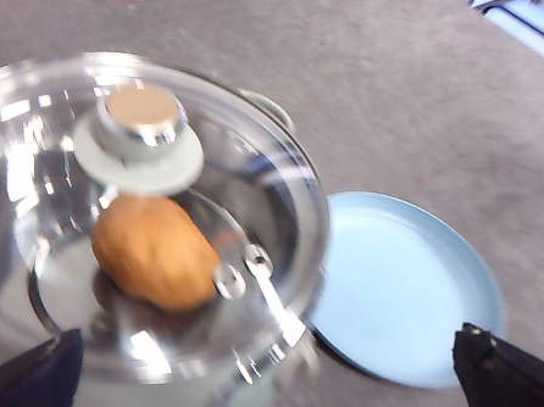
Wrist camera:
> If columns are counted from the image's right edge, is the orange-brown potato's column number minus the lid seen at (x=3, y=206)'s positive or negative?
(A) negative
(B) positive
A
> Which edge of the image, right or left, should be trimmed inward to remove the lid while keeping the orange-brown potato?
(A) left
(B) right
A
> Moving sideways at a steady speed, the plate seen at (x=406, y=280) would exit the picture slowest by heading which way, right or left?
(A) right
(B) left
B
